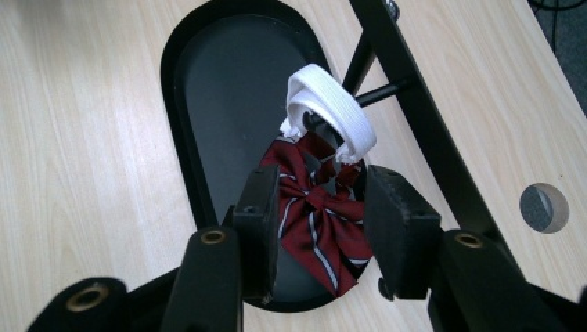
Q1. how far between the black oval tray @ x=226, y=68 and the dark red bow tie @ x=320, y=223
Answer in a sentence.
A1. The dark red bow tie @ x=320, y=223 lies at a distance from the black oval tray @ x=226, y=68 of about 18.3cm.

